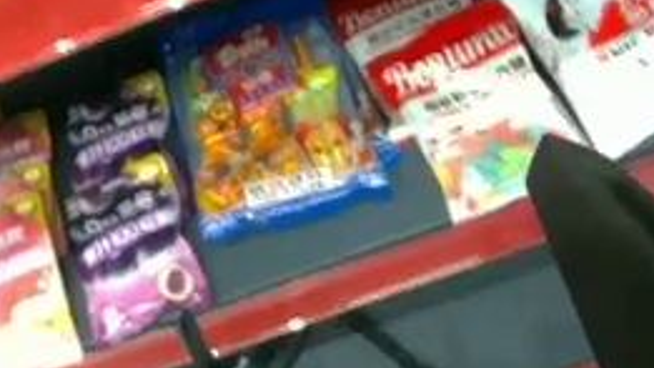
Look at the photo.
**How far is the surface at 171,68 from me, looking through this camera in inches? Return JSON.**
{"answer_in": 30.4}

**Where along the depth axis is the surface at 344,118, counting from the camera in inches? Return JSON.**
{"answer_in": 28.5}

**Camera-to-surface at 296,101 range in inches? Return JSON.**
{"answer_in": 28.9}

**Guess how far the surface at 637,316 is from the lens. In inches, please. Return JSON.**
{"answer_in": 4.1}

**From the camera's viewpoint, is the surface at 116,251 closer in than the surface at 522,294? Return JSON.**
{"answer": true}

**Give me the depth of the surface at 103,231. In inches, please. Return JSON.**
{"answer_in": 28.7}

